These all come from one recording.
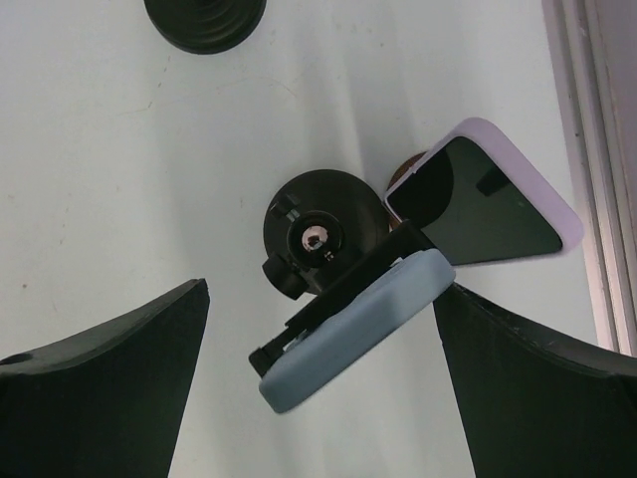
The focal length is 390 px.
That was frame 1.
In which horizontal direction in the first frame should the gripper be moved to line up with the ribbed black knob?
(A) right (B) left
B
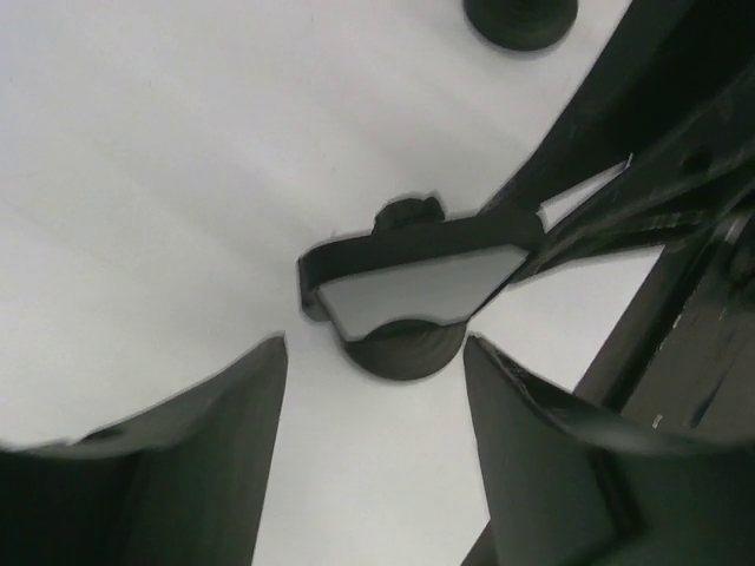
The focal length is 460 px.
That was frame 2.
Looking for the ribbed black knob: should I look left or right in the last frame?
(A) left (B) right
B
